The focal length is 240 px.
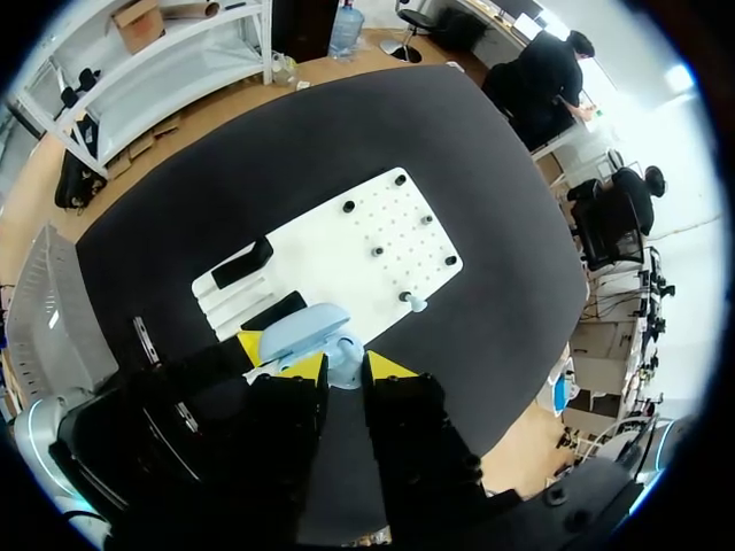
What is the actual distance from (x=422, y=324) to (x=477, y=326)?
93mm

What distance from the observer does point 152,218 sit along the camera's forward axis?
222 millimetres

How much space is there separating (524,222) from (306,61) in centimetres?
159.3

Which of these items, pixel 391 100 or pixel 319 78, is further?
pixel 319 78

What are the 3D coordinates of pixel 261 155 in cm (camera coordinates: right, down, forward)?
(-11.4, -14.0, 26.5)

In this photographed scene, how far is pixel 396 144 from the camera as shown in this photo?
312 mm

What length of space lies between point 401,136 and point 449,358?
0.321 m

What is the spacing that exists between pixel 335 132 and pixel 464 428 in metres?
0.468

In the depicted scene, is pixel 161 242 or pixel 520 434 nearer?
pixel 161 242

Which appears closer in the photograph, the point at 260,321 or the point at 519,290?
the point at 260,321

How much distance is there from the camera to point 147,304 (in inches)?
8.22

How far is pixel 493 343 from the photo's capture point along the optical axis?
307 mm

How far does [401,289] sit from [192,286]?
23.7 cm

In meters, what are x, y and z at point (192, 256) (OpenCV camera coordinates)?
(-0.181, -0.013, 0.231)

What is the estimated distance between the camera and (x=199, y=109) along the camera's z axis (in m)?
0.954

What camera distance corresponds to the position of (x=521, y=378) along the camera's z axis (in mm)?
317

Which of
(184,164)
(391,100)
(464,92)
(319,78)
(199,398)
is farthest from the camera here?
(319,78)

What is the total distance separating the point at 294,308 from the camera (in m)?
0.218

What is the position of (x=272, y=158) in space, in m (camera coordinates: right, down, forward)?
(-0.099, -0.134, 0.268)

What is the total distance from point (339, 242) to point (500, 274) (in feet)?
0.821

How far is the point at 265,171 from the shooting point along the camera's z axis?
264 millimetres

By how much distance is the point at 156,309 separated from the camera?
0.694 feet

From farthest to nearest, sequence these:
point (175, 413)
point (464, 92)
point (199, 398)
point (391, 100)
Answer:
point (464, 92) > point (391, 100) > point (199, 398) > point (175, 413)
